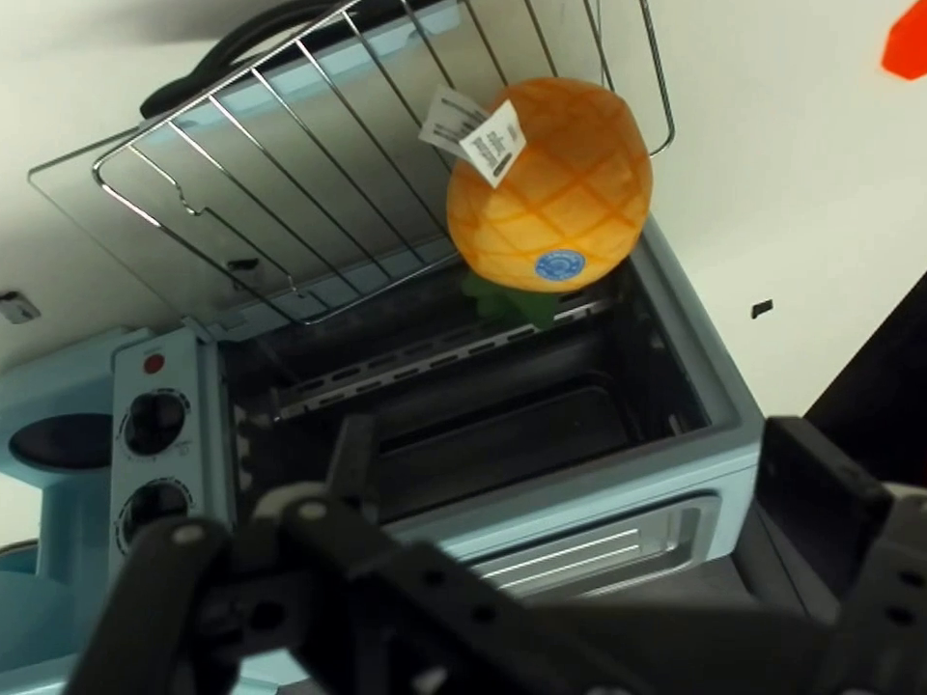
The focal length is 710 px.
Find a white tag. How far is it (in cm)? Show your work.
Location: (491, 146)
Edge pixels: (475, 167), (520, 127)
Apparent size = √((520 - 475)² + (167 - 127)²) = 60 px
True size ≈ 2.1 cm
Depth = focal length × true size / apparent size = 710 × 2.1 / 60 = 24.9 cm
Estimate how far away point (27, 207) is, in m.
0.360
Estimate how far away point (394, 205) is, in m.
0.411
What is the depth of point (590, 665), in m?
0.074
